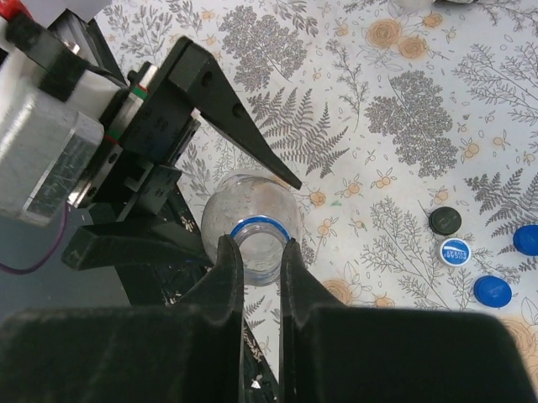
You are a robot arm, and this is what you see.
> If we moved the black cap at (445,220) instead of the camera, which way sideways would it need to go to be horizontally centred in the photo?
left
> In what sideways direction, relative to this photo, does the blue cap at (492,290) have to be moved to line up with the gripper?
left
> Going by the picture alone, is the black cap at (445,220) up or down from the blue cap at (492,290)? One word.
up
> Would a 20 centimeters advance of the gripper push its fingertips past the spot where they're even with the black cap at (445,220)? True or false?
true
